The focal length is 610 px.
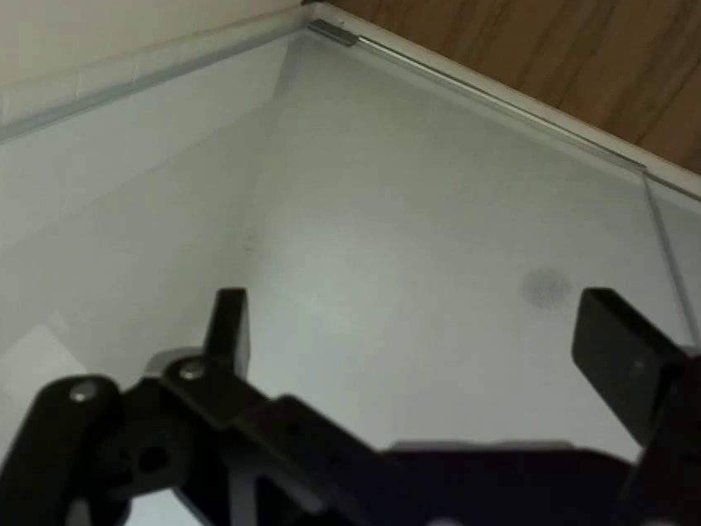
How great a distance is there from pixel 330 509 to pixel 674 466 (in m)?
0.05

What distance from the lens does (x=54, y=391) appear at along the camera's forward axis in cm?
10.3

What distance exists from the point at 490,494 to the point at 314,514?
0.086 ft

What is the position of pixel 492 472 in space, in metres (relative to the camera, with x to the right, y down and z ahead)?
(0.021, 0.032, 0.095)

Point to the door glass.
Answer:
(482, 171)

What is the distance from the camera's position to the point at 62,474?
8.5 centimetres

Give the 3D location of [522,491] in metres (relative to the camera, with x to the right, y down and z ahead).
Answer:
(0.025, 0.033, 0.091)

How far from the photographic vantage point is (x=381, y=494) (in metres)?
0.08

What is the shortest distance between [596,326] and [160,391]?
10.7cm

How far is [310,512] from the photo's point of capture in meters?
0.08

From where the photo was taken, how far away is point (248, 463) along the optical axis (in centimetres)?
9.1

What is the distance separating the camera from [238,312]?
0.14 meters

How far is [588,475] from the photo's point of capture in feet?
0.31

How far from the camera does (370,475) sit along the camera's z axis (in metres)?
0.08
